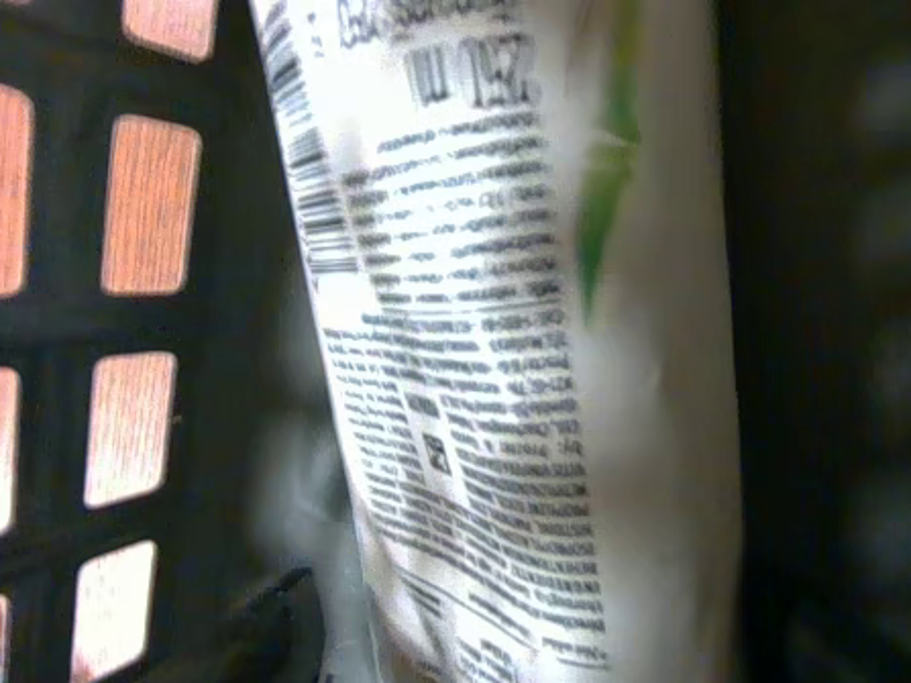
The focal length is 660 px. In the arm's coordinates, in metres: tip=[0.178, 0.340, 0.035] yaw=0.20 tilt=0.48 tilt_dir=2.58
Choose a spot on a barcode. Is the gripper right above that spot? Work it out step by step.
Barcode: pixel (320, 215)
Where the gripper would land: (536, 602)
Error right in the picture ≈ -0.023 m
Error up in the picture ≈ 0.054 m
Picture right, in the arm's axes = (cos(yaw), sin(yaw)) = (cos(0.20), sin(0.20)) = (0.980, 0.199)
Picture up, in the arm's axes = (-sin(yaw), cos(yaw)) = (-0.199, 0.980)
Move = error right × picture right + error up × picture up = -0.023 × (0.980, 0.199) + 0.054 × (-0.199, 0.980) = (-0.033, 0.048) m
Target = tip + move = (0.178, 0.340) + (-0.033, 0.048) = (0.145, 0.388) m
Distance to move = √((-0.033)² + 0.048²) = 0.058 m
Lined up (within 0.02 m)? 0.058 ≥ 0.02, so no
